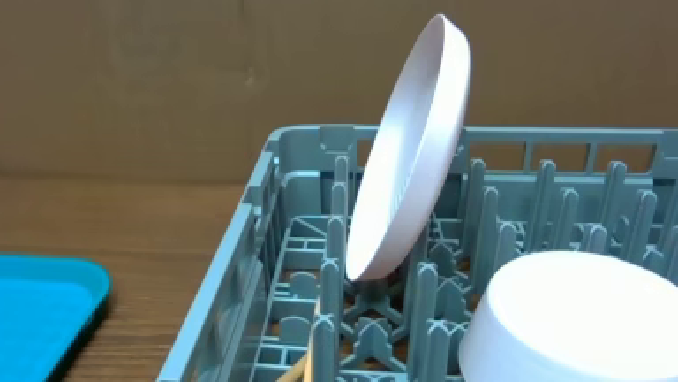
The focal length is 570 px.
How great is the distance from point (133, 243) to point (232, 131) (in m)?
0.168

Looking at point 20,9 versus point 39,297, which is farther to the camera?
point 20,9

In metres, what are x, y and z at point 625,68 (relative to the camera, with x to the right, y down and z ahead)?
(0.268, -0.115, 0.562)

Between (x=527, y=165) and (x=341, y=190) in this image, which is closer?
(x=341, y=190)

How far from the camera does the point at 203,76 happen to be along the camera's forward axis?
1.949 ft

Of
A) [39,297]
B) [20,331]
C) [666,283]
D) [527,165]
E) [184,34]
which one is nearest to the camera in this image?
[666,283]

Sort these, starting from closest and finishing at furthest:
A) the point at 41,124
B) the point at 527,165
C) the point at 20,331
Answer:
the point at 20,331, the point at 527,165, the point at 41,124

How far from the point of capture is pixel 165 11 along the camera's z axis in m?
0.568

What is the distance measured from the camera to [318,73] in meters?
0.585

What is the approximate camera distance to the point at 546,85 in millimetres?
575

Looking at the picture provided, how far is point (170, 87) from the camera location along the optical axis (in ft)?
1.970

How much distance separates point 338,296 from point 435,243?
0.571 ft

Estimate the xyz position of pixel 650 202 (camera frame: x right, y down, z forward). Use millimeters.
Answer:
(216, 8, 414)

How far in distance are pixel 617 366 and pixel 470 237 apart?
0.748 feet

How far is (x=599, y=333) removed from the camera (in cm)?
25.8

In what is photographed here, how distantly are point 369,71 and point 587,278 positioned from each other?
1.121 feet

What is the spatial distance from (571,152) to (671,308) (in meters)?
0.255

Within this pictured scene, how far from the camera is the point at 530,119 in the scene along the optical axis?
0.589 meters

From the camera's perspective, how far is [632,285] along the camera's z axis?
290mm

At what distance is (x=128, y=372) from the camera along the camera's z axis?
359mm

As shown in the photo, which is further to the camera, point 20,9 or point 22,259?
point 20,9

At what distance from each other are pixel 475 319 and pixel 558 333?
0.148 feet

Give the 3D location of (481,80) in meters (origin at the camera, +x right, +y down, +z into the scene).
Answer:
(0.138, -0.108, 0.578)
